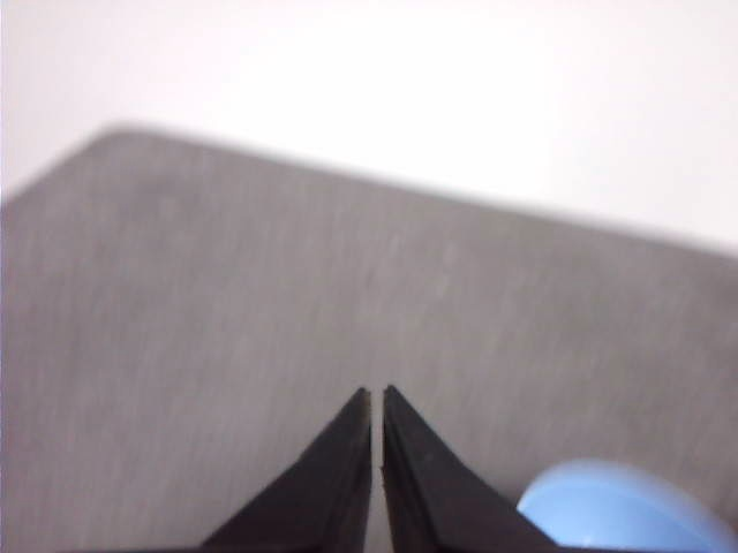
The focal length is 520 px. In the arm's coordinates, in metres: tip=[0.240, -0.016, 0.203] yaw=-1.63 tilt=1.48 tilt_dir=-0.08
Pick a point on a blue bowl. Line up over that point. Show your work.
Blue bowl: at (623, 512)
Where the gripper would land: below the picture
Offset right in the picture ≈ 0.171 m
Offset up in the picture ≈ 0.113 m
Picture right, in the arm's axes = (cos(yaw), sin(yaw)) = (cos(-1.63), sin(-1.63)) = (-0.059, -0.998)
Picture up, in the arm's axes = (-sin(yaw), cos(yaw)) = (0.998, -0.059)
Move = offset right × picture right + offset up × picture up = 0.171 × (-0.059, -0.998) + 0.113 × (0.998, -0.059) = (0.103, -0.177) m
New position = tip + move = (0.240, -0.016) + (0.103, -0.177) = (0.343, -0.193) m
Distance to move = √(0.103² + (-0.177)²) = 0.205 m
Lined up to begin with (within 0.02 m)? 0.205 ≥ 0.02, so no
